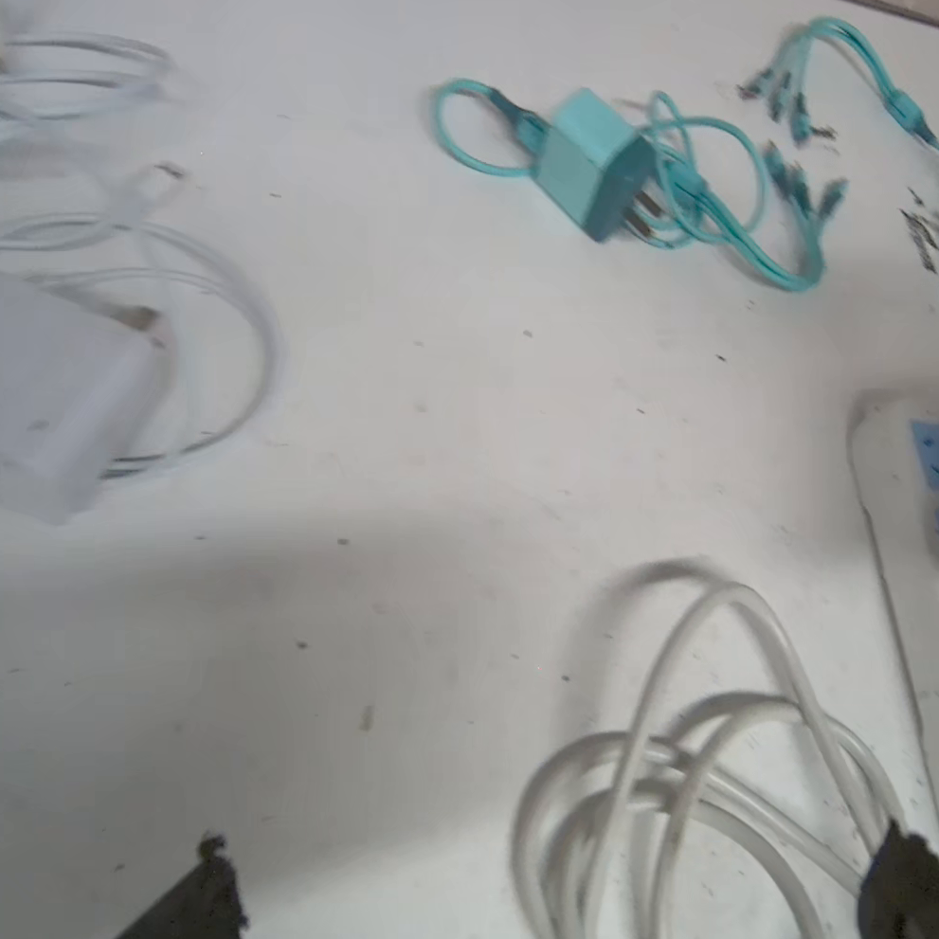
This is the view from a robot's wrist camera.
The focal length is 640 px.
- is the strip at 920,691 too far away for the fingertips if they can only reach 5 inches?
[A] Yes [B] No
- [A] Yes
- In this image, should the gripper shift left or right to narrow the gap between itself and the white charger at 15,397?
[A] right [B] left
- [B] left
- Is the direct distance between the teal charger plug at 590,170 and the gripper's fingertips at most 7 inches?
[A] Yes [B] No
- [B] No
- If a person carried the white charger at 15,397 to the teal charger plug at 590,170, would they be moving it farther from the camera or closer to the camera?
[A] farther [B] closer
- [A] farther
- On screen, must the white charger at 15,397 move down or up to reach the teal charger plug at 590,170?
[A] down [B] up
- [B] up
